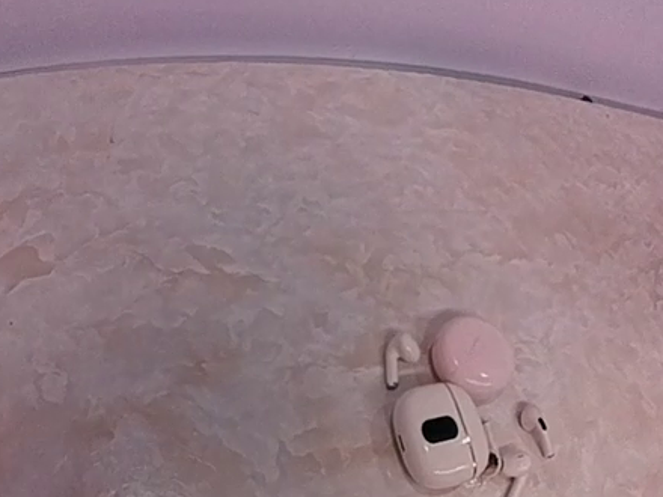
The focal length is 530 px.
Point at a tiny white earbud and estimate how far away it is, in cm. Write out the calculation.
Position in the image: (403, 347)
Endpoints: (384, 373), (413, 339)
Size in the image = √((413 - 384)² + (373 - 339)²) = 45 px
Real size ≈ 2.5 cm
Distance = focal length · real size / size in the image = 530 · 2.5 / 45 = 29.4 cm
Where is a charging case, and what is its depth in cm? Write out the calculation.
Position in the image: (439, 429)
Endpoints: (422, 385), (458, 486)
Size in the image = √((458 - 422)² + (486 - 385)²) = 107 px
Real size ≈ 5.4 cm
Distance = focal length · real size / size in the image = 530 · 5.4 / 107 = 26.7 cm
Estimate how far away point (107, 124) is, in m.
0.33
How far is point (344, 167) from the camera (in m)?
0.36
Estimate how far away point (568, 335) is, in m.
0.34
